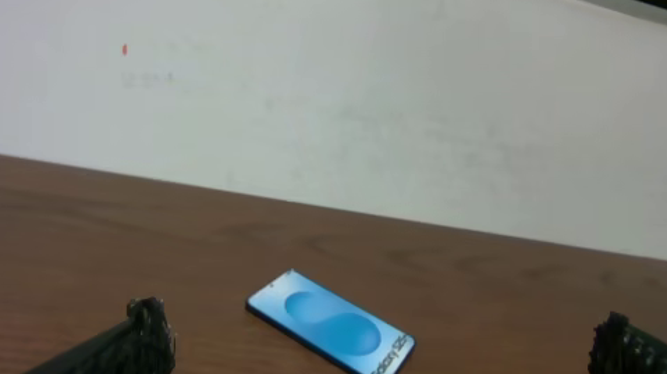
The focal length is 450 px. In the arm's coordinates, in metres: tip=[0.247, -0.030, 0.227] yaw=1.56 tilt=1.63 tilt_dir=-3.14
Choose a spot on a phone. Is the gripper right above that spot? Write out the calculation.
Phone: at (365, 345)
Spot straight below the gripper: below the image
Error right in the image ≈ 0.043 m
Error up in the image ≈ 0.249 m
Image right, in the arm's axes = (cos(yaw), sin(yaw)) = (cos(1.56), sin(1.56)) = (0.011, 1.000)
Image up, in the arm's axes = (-sin(yaw), cos(yaw)) = (-1.000, 0.011)
Move = error right × image right + error up × image up = 0.043 × (0.011, 1.000) + 0.249 × (-1.000, 0.011) = (-0.249, 0.046) m
Goal = tip + move = (0.247, -0.030) + (-0.249, 0.046) = (-0.002, 0.016) m
Distance to move = √((-0.249)² + 0.046²) = 0.253 m
Lined up (within 0.02 m)? 0.253 ≥ 0.02, so no
